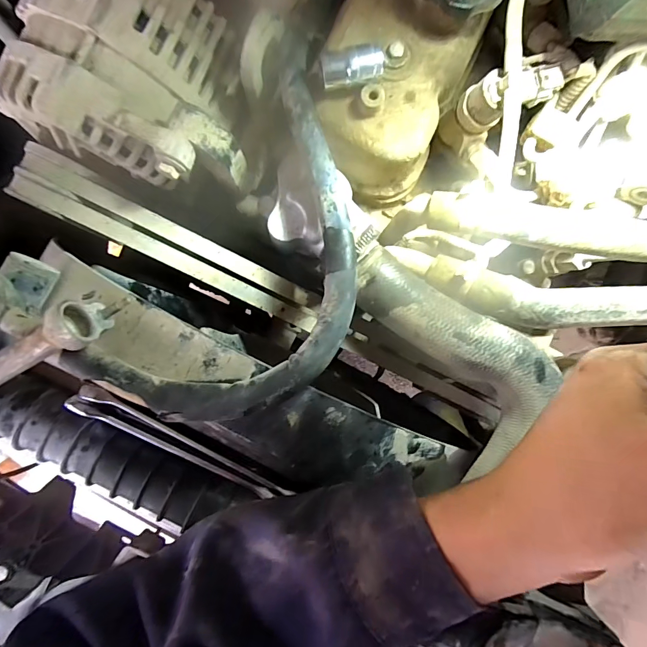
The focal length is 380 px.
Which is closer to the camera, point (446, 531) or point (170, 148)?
point (446, 531)

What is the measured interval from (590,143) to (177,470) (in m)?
0.359

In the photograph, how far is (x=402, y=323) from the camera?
251 millimetres

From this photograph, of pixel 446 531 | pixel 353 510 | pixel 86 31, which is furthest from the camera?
pixel 86 31

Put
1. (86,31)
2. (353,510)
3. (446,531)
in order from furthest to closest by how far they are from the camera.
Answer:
(86,31), (353,510), (446,531)

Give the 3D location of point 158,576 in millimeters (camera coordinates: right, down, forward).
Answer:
(-93, 142, 215)

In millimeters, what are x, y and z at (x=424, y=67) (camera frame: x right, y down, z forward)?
(70, -177, 259)

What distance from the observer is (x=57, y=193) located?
24.9 cm

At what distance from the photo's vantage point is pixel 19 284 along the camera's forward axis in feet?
0.767

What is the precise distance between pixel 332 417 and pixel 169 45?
262mm

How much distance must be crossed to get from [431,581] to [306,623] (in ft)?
0.197

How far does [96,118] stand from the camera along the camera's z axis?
0.227 meters

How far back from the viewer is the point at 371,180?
0.305 metres

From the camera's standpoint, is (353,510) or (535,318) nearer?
(353,510)

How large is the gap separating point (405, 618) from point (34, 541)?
403 millimetres

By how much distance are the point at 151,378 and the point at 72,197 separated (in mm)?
144

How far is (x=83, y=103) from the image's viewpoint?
223 mm

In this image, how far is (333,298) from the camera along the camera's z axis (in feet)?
0.722

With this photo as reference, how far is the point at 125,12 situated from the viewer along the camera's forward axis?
0.223 meters

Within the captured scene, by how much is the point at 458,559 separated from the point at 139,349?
199 mm

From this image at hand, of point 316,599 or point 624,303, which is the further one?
point 624,303

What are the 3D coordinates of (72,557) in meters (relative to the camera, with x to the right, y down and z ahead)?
(-0.256, 0.238, 0.388)

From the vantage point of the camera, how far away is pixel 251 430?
0.226 m
